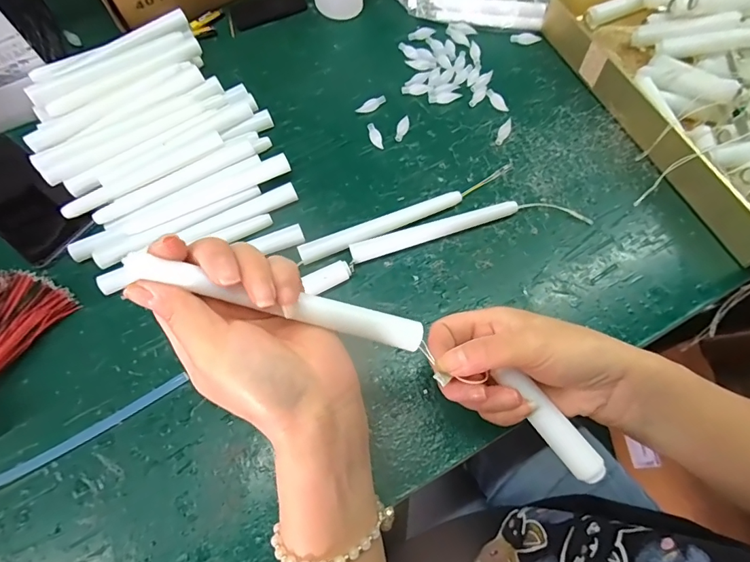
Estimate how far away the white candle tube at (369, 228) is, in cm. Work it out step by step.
Edges: (300, 256), (460, 193)
Actual size ≈ 15.0 cm
Apparent size = √((460 - 300)² + (256 - 193)²) = 172 px
Focal length ≈ 440 px
Depth = focal length × actual size / apparent size = 440 × 15.0 / 172 = 38.4 cm
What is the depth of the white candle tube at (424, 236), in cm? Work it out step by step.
Edges: (351, 255), (517, 203)
Actual size ≈ 15.0 cm
Apparent size = √((517 - 351)² + (255 - 203)²) = 174 px
Depth = focal length × actual size / apparent size = 440 × 15.0 / 174 = 37.9 cm
